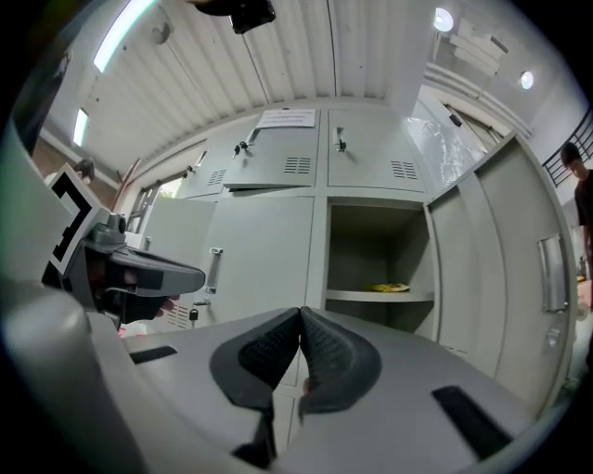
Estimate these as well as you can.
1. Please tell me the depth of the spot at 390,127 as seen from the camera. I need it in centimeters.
Around 36.7 centimeters.
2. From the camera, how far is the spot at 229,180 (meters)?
Around 0.371 meters.
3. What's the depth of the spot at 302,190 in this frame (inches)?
Around 13.4 inches.
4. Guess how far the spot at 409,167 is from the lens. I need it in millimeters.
Around 304 millimeters.
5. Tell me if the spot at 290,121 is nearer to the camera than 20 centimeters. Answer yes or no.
No.
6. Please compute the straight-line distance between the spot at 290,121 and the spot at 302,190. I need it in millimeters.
Around 334 millimeters.
